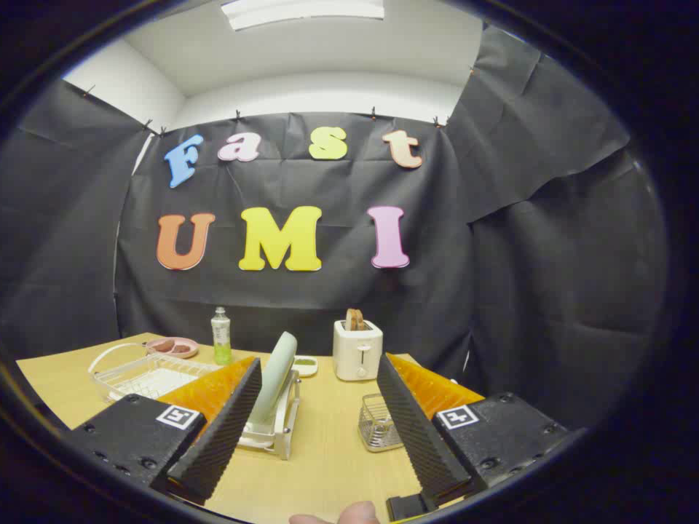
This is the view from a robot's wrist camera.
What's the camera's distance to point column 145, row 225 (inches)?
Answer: 32.0 inches
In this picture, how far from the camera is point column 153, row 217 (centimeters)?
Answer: 82.8 centimeters
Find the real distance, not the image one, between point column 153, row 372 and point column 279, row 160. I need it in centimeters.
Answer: 107.5 centimeters
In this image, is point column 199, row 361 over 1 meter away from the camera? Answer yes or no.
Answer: No
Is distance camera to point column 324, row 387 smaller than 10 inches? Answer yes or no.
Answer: No
